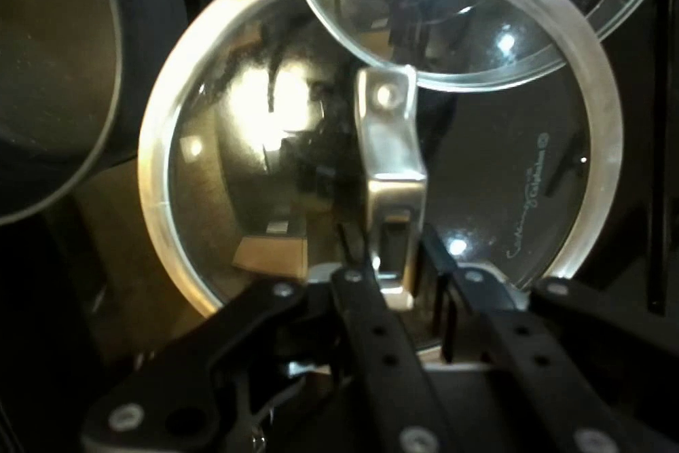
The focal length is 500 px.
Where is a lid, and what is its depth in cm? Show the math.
Pixel: (284, 128)
Edge pixels: (139, 154), (620, 154)
Apparent span = 620 − 139 = 481 px
True span ≈ 17.1 cm
Distance = focal length × true span ÷ apparent span = 500 × 17.1 ÷ 481 = 17.8 cm
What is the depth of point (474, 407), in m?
0.087
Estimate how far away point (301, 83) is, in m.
0.174
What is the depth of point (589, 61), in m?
0.166
